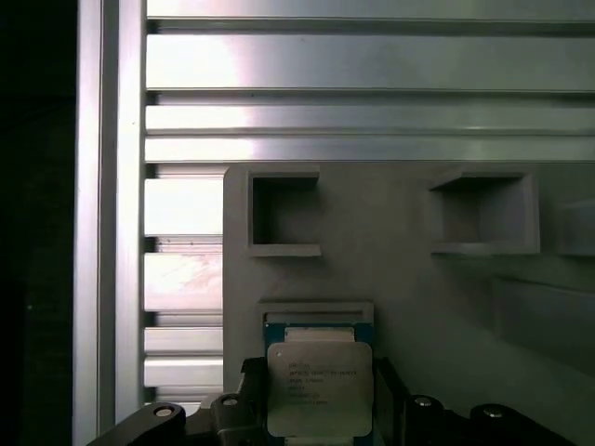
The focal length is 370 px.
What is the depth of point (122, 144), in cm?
19.9
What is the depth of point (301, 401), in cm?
14.7
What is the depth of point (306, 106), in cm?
20.3
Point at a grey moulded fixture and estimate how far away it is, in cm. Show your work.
Position in the image: (484, 211)
Endpoints: (429, 212), (538, 212)
Apparent span = 538 - 429 = 109 px
True span ≈ 5.1 cm
Depth = focal length * true span / apparent span = 370 * 5.1 / 109 = 17.3 cm
